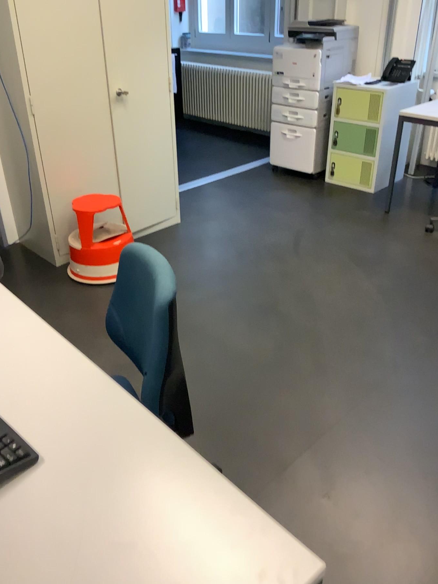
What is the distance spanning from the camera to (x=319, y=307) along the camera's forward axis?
2724mm

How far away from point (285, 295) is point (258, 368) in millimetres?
643

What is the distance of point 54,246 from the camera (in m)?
3.15

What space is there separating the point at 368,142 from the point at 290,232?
4.05ft

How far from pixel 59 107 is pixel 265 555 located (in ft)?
8.81

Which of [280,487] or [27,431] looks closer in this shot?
[27,431]

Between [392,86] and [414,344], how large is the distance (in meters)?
2.34

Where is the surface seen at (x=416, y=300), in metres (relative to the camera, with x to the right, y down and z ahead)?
(1.06, 0.04, 2.78)

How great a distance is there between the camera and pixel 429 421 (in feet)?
6.61

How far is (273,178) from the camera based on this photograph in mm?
4533

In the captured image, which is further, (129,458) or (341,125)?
(341,125)

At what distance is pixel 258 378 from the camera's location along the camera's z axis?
2.25 metres

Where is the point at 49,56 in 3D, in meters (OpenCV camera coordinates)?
(-0.89, -1.23, 2.70)

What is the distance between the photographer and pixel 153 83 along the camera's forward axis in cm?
325

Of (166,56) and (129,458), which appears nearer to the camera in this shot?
(129,458)

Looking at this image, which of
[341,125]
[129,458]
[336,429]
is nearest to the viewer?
[129,458]

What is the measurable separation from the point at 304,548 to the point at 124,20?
2.79m

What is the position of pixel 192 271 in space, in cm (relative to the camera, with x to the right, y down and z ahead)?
(-16, -12, 308)

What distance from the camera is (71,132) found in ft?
9.75

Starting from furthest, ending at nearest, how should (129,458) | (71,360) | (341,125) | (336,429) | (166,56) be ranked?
(341,125), (166,56), (336,429), (71,360), (129,458)

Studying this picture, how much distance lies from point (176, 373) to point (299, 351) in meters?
1.21

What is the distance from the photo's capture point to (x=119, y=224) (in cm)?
321

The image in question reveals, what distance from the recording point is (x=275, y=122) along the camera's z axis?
4.47 meters
